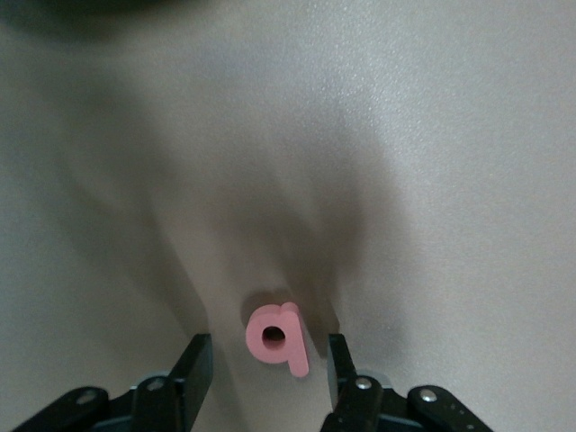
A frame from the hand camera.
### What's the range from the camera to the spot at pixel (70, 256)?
6.2 inches

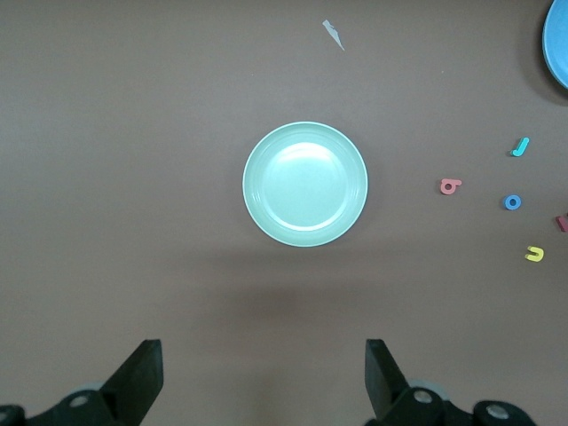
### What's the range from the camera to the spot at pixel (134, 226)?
23.0 inches

